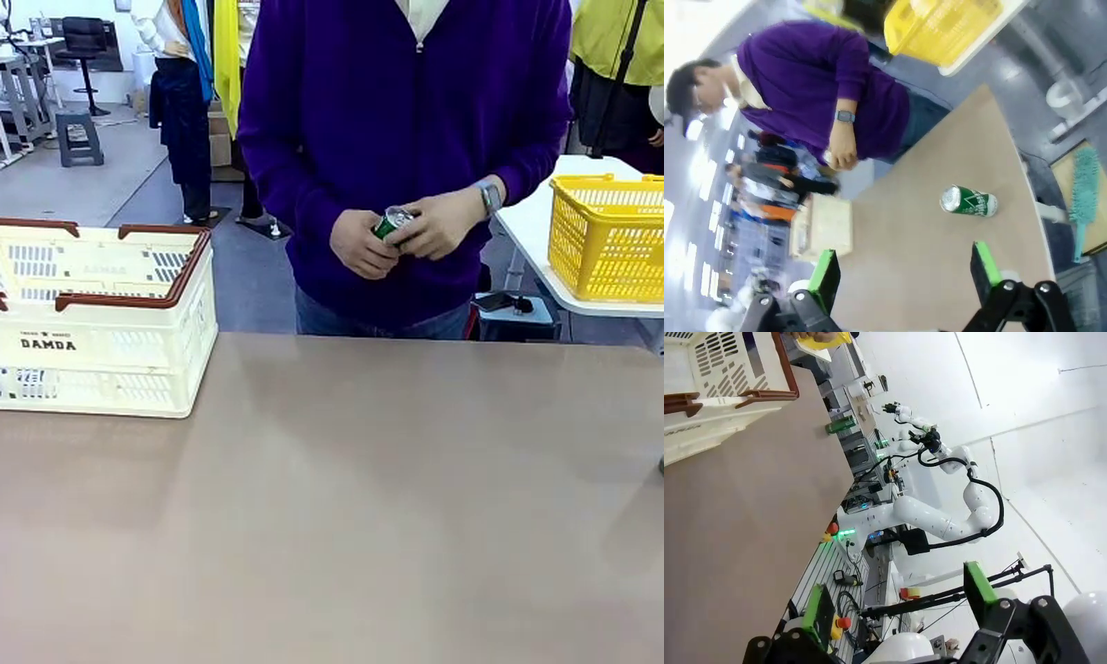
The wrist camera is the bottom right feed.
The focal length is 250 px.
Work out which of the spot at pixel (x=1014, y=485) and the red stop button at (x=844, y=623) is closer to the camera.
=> Going with the red stop button at (x=844, y=623).
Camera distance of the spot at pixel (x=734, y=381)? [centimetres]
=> The camera is 33.8 centimetres from the spot at pixel (x=734, y=381).
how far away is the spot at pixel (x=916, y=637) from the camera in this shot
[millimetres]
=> Approximately 430 millimetres.
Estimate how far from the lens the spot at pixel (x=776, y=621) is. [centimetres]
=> It's 42.6 centimetres away.
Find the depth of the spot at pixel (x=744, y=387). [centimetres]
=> Roughly 34.4 centimetres.
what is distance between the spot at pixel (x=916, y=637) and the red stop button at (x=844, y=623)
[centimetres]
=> ~39.8 centimetres
